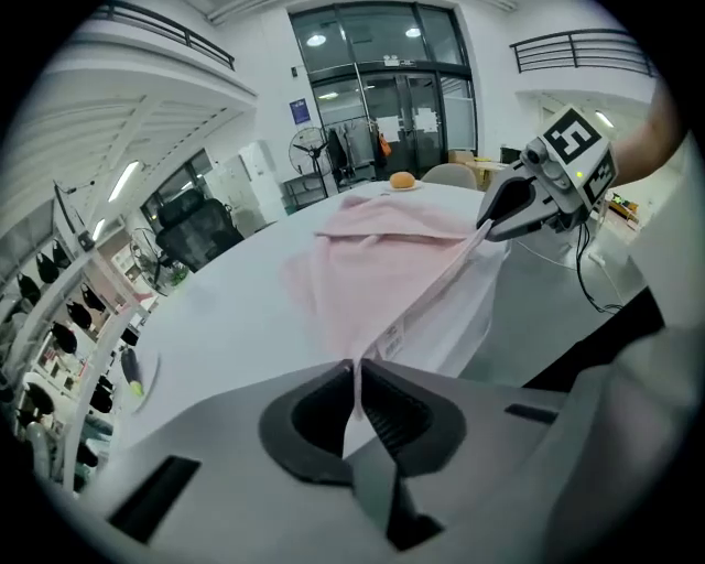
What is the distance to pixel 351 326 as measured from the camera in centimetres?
17.1

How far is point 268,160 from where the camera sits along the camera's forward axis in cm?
248.7

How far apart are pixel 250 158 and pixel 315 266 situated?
3.502 m

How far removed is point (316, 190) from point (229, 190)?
173.3 centimetres

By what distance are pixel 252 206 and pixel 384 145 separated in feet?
9.112

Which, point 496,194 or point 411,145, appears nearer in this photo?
point 496,194

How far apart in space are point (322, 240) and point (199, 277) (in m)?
0.453

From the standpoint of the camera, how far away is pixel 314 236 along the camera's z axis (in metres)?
0.399

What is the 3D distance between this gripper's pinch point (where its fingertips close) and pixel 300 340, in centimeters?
11.1

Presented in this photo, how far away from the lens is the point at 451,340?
143mm

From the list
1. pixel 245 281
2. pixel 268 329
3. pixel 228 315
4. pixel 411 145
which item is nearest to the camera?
pixel 268 329

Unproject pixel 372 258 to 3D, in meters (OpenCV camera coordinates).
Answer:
(0.030, -0.034, 0.248)

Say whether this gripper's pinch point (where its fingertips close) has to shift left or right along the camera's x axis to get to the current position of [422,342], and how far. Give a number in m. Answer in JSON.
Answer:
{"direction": "right", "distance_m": 0.059}

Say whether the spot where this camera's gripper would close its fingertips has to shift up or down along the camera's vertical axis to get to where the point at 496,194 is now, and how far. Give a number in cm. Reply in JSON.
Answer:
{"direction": "up", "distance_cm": 16.9}

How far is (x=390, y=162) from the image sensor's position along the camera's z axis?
9.952ft

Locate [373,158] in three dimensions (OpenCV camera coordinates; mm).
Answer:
(426, -2494, 2910)

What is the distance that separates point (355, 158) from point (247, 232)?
264.9cm

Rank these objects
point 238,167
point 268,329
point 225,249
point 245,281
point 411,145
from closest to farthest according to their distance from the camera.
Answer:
point 268,329 < point 245,281 < point 225,249 < point 238,167 < point 411,145

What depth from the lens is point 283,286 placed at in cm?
27.9

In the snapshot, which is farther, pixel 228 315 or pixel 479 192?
pixel 479 192

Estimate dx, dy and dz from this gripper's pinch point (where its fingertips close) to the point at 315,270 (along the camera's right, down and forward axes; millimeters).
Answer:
(-69, -70, 154)

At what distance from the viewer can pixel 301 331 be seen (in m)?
0.202

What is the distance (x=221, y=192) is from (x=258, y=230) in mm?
2819

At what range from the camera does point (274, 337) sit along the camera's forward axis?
20.3cm

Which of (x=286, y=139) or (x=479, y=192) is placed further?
(x=286, y=139)

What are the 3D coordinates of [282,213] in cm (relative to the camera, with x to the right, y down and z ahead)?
(-135.3, -129.8, 292.2)

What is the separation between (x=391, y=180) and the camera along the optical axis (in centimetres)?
55.1
